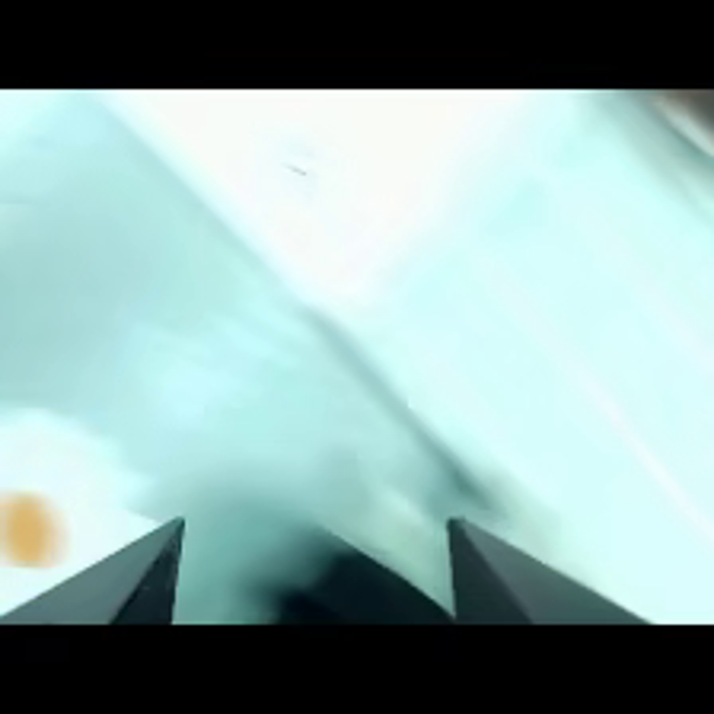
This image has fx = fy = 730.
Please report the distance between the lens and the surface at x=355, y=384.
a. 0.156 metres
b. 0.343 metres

b

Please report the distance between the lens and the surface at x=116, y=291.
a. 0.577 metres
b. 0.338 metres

b

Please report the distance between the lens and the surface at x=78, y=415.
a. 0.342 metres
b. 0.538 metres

a

